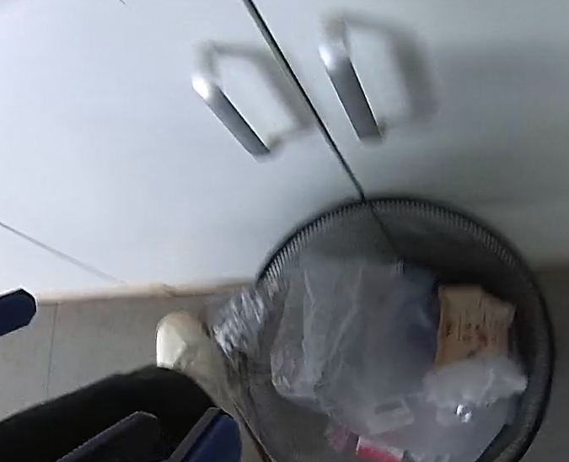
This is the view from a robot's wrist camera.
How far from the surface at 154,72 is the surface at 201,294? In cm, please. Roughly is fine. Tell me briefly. Estimated: 53 cm.
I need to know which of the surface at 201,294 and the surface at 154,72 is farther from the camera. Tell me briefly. The surface at 201,294 is further.
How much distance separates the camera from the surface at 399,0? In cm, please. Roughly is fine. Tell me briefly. The depth is 23 cm.
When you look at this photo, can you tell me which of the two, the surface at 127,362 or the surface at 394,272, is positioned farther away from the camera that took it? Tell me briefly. The surface at 127,362 is the more distant one.
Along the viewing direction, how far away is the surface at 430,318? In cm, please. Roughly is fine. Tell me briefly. Roughly 45 cm from the viewpoint.
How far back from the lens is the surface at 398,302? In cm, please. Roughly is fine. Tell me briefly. It's 44 cm away.
